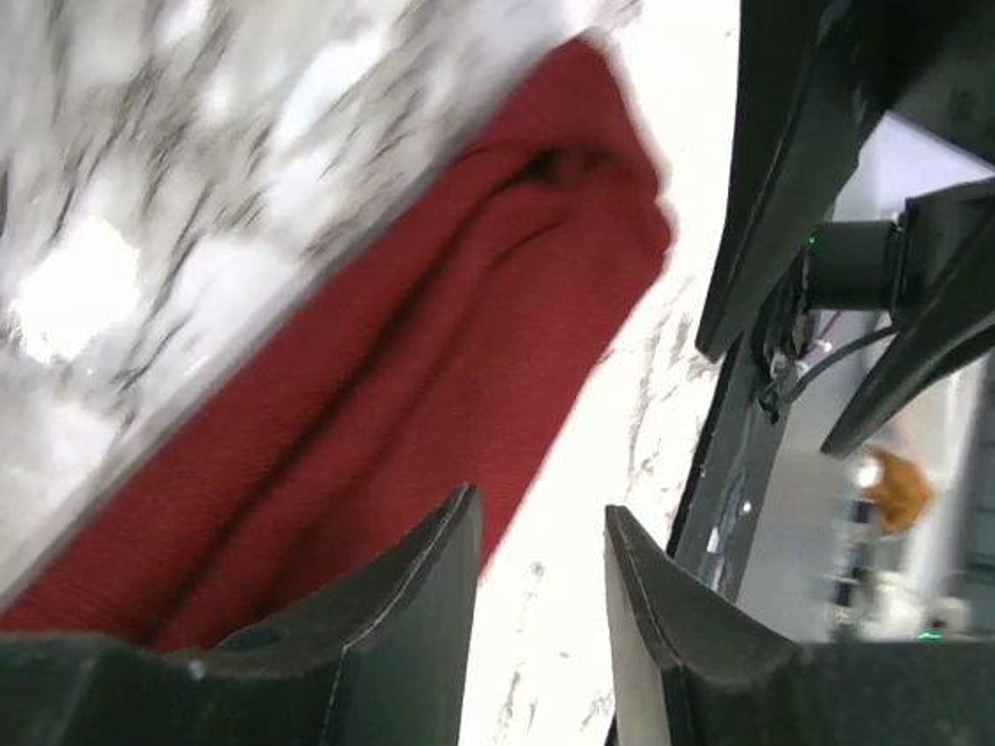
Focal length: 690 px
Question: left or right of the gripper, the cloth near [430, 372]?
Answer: left

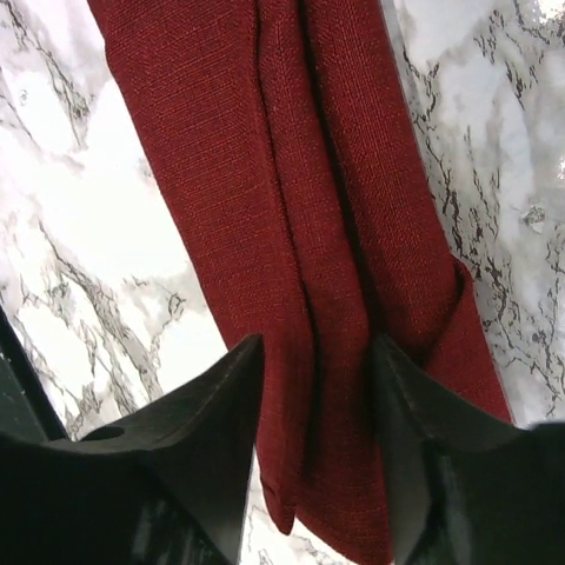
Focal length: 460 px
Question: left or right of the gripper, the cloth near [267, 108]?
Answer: left

